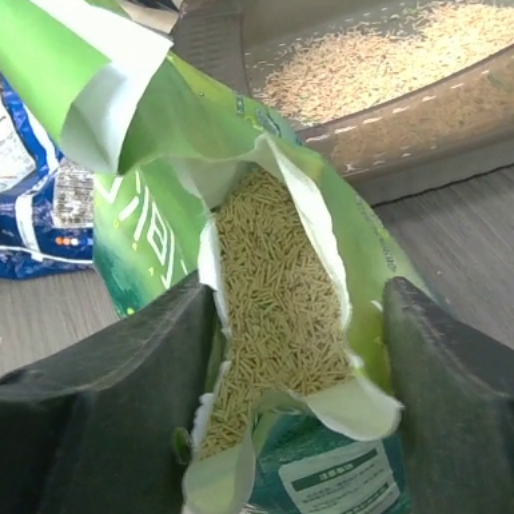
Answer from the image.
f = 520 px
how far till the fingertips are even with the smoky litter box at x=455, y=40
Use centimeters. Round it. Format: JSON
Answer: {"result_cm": 34}
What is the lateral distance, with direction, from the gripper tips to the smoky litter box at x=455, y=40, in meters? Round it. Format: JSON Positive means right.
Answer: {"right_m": 0.13}
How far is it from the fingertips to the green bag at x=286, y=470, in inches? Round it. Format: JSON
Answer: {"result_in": 4}
